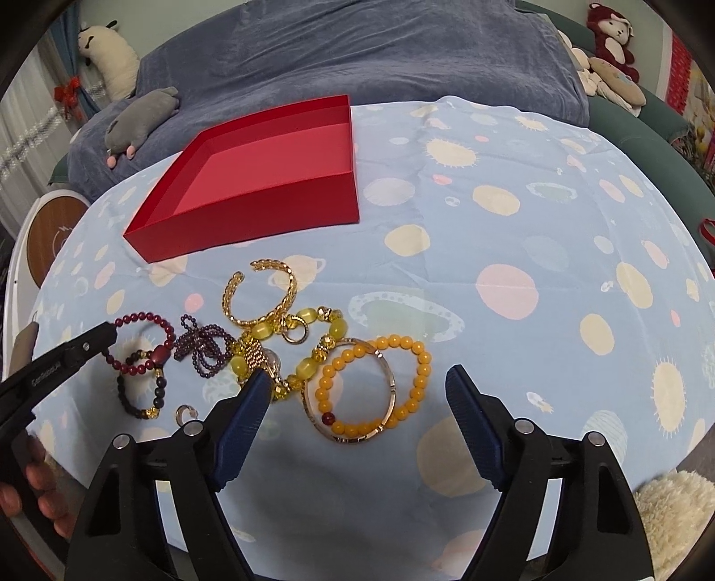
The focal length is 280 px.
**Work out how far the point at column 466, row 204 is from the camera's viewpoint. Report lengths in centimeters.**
22.5

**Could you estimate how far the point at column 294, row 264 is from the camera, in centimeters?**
20.8

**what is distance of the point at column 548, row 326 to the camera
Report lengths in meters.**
0.155

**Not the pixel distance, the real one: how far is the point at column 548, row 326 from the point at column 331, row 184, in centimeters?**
18.3

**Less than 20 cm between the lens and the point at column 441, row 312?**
Yes

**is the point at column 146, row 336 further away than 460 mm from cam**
No

